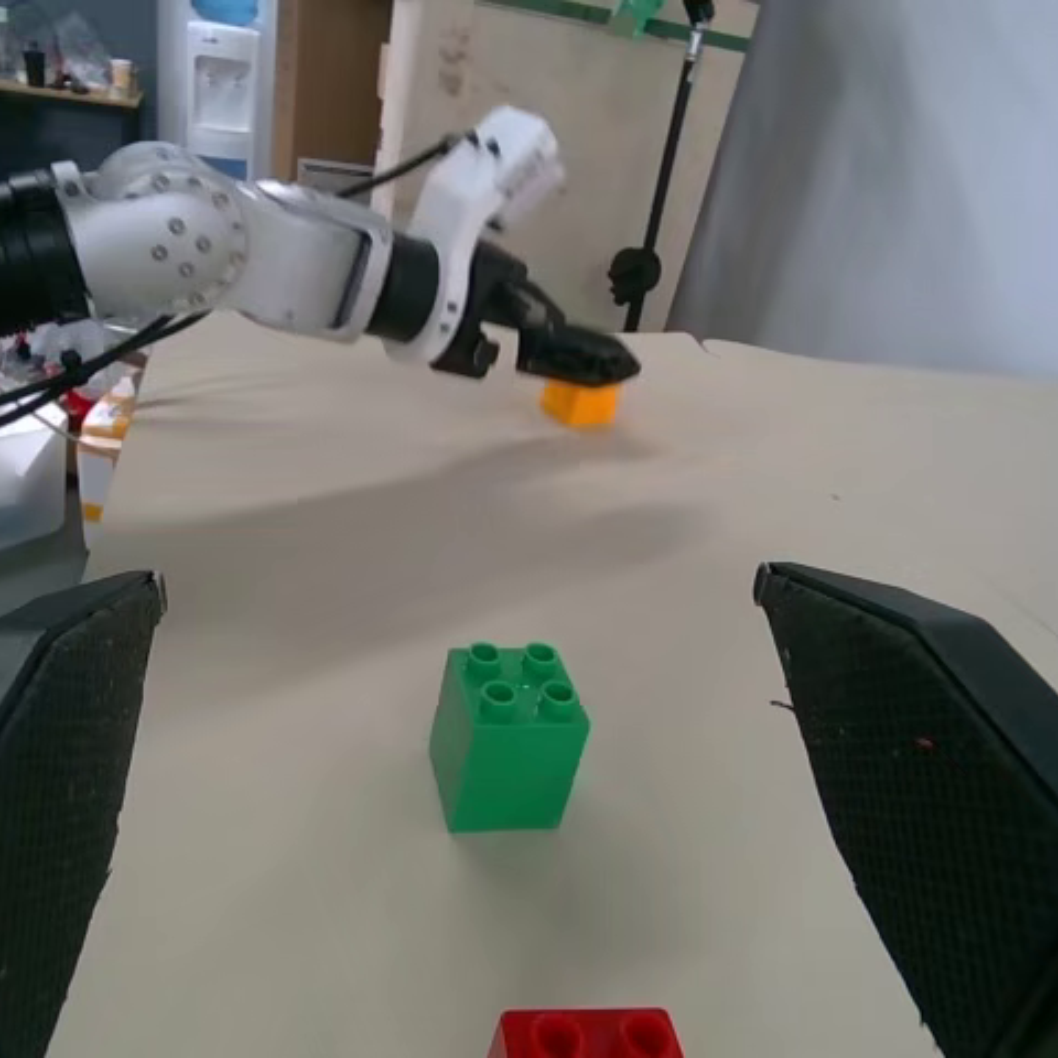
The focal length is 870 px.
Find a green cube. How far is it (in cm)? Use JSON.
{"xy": [510, 732], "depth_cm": 21.9}
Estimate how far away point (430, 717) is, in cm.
27.3
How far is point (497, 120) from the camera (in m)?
0.405
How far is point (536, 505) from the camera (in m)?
0.413
